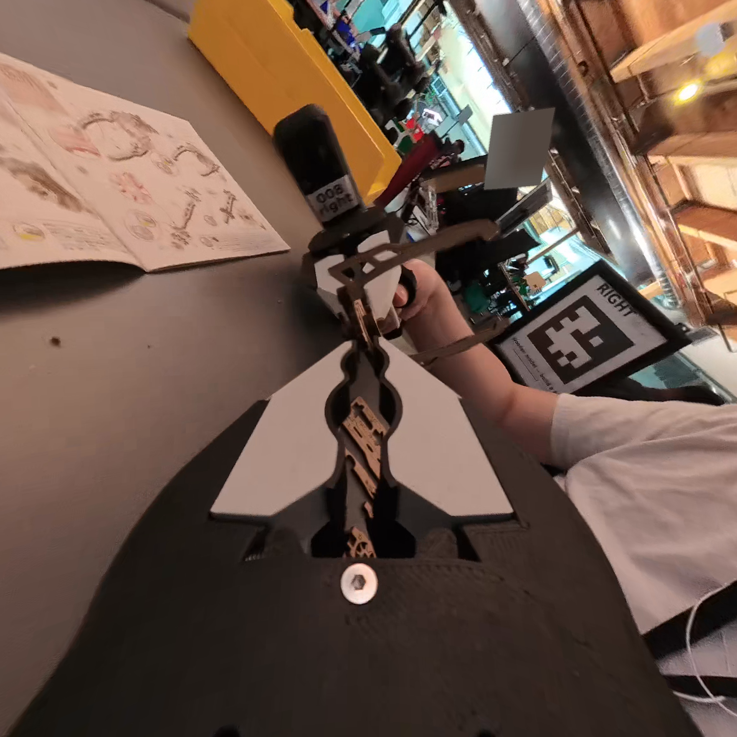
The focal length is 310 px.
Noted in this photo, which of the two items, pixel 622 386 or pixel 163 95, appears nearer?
pixel 163 95

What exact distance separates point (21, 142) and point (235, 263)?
11.2 cm

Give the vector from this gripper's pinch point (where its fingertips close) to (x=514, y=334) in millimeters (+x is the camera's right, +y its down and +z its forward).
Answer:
(385, -76, 659)

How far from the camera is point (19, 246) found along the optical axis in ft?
0.386

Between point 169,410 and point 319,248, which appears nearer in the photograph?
point 169,410

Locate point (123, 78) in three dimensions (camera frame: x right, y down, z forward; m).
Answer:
(-0.196, -0.232, 0.248)

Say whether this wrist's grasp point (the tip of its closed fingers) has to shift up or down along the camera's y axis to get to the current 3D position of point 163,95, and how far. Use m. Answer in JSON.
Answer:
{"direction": "up", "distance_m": 0.232}

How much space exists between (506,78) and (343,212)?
6.766 metres

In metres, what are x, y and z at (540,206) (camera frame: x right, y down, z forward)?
(0.952, -0.897, 1.714)

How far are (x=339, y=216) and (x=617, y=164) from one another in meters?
6.627

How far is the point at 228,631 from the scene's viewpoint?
0.148 ft

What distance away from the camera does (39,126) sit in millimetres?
167

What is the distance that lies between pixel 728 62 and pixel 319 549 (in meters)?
5.679

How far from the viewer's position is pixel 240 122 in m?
0.378

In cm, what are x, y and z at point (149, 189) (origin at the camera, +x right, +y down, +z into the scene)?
(-14.4, -11.9, 20.4)

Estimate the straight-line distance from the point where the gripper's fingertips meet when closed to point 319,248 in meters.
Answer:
0.140

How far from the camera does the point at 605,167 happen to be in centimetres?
489.6

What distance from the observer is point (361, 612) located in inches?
1.85

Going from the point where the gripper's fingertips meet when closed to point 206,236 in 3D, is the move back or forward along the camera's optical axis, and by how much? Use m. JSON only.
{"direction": "forward", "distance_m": 0.071}

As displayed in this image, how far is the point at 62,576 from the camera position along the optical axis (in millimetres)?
96

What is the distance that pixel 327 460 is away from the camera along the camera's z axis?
7.6 centimetres

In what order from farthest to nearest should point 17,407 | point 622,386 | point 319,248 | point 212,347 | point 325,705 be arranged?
point 622,386 > point 319,248 > point 212,347 > point 17,407 > point 325,705

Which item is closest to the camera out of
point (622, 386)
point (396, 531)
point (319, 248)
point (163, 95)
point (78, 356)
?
point (78, 356)

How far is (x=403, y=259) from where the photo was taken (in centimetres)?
14.0

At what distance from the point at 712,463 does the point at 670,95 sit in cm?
610.3

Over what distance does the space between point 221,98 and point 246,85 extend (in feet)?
0.174
